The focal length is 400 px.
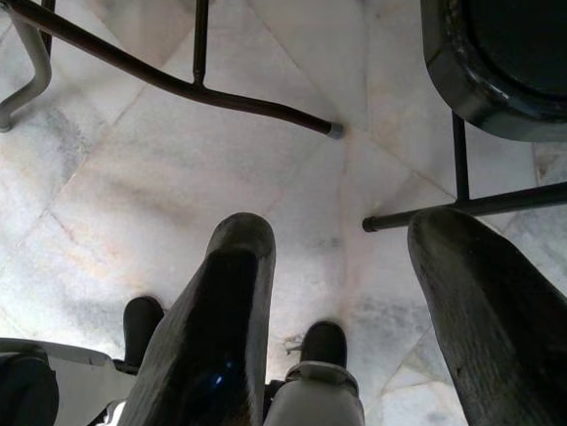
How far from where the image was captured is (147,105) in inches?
27.87

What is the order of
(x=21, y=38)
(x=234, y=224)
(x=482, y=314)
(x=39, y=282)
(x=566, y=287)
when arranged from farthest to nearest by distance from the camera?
(x=39, y=282) > (x=566, y=287) > (x=21, y=38) > (x=234, y=224) > (x=482, y=314)

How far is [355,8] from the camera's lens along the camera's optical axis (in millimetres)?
690

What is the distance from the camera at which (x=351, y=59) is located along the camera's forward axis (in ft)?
2.227

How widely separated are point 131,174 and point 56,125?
7.10 inches

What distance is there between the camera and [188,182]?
68.2 cm

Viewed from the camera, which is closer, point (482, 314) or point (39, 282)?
point (482, 314)

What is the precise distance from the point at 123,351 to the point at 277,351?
0.259m

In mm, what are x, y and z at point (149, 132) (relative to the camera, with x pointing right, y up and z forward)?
(-238, 142, 701)

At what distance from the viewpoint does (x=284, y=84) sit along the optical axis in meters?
0.687

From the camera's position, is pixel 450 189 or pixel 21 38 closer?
pixel 21 38

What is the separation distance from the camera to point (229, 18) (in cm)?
71.3

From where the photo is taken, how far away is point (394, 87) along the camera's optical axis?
0.664 m

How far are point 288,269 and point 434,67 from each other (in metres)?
0.448

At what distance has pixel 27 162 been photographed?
727 millimetres

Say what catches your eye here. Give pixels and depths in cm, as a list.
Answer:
- floor (169, 157): 69.1 cm

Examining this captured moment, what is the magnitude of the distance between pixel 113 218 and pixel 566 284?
2.464 feet

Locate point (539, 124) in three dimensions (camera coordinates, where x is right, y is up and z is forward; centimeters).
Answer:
(15.7, 5.4, 24.0)
